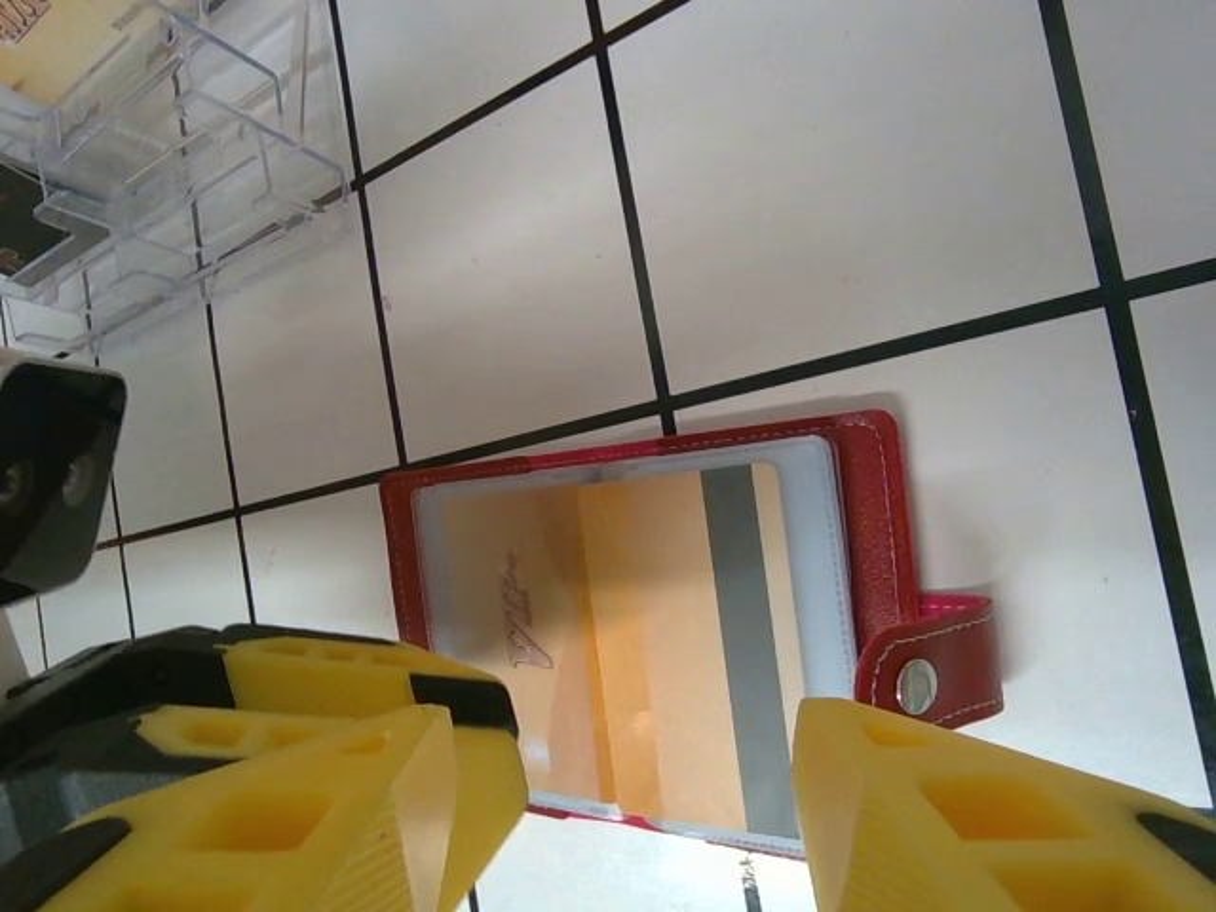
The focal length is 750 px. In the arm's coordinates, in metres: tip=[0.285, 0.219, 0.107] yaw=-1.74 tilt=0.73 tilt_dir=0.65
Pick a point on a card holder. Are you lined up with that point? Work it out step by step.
Card holder: at (878, 498)
Spot straight below the gripper: (834, 619)
Gap right in the image: about 0.009 m
Gap up in the image: about 0.026 m
Image right, in the arm's axes = (cos(yaw), sin(yaw)) = (cos(-1.74), sin(-1.74)) = (-0.168, -0.986)
Image up, in the arm's axes = (-sin(yaw), cos(yaw)) = (0.986, -0.168)
Move = gap right * image right + gap up * image up = 0.009 * (-0.168, -0.986) + 0.026 * (0.986, -0.168) = (0.024, -0.013) m
Target = tip + move = (0.285, 0.219) + (0.024, -0.013) = (0.309, 0.206) m
Length of the move = sqrt(0.024^2 + (-0.013)^2) = 0.027 m
Lined up (within 0.02 m)? 0.027 >= 0.02, so no
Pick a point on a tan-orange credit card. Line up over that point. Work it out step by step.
Tan-orange credit card: at (656, 648)
Spot straight below the gripper: (834, 619)
Gap right in the image: about -0.046 m
Gap up in the image: about -0.012 m
Image right, in the arm's axes = (cos(yaw), sin(yaw)) = (cos(-1.74), sin(-1.74)) = (-0.168, -0.986)
Image up, in the arm's axes = (-sin(yaw), cos(yaw)) = (0.986, -0.168)
Move = gap right * image right + gap up * image up = -0.046 * (-0.168, -0.986) + (-0.012) * (0.986, -0.168) = (-0.004, 0.047) m
Target = tip + move = (0.285, 0.219) + (-0.004, 0.047) = (0.281, 0.266) m
Length of the move = sqrt((-0.004)^2 + 0.047^2) = 0.047 m
Lined up before the move (within 0.02 m)? 0.047 >= 0.02, so no
